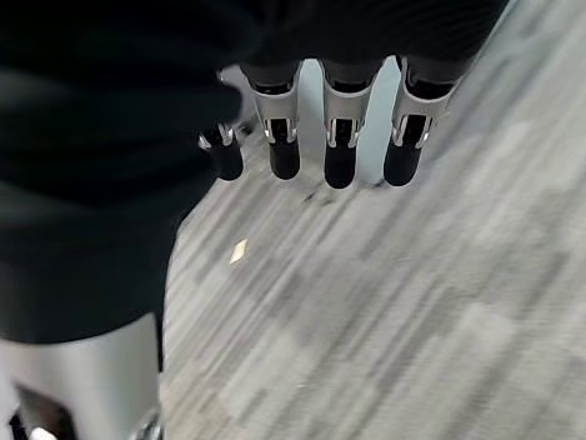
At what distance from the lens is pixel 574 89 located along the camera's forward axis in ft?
2.424

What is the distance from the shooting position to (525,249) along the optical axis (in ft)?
2.110

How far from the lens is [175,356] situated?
98.5cm

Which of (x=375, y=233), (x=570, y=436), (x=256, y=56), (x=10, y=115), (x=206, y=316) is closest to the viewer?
(x=10, y=115)

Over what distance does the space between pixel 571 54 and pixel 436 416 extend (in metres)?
0.727

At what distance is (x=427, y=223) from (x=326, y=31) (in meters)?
0.738

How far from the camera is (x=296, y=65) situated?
13.3 cm

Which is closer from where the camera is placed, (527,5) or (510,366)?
(510,366)

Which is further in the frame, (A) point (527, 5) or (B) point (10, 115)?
(A) point (527, 5)

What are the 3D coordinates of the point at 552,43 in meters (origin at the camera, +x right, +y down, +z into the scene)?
(0.519, -0.350, 0.811)

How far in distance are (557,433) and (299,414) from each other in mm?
430

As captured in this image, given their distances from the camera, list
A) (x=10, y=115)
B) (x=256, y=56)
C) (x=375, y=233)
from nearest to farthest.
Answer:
1. (x=10, y=115)
2. (x=256, y=56)
3. (x=375, y=233)

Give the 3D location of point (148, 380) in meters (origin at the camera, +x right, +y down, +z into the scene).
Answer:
(-0.025, 0.027, 0.065)

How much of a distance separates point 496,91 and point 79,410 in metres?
0.935

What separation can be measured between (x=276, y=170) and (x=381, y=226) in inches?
25.28

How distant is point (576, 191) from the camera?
0.647 meters

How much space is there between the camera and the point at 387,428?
0.620 m

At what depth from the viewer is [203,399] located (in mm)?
879

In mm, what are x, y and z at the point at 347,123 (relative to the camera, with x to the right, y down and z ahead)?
(23, -41, 173)

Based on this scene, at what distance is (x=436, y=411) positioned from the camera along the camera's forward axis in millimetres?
593

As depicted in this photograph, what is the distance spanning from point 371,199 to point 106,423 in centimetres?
83.8

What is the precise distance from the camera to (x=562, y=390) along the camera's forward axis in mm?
523

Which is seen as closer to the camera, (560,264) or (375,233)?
(560,264)
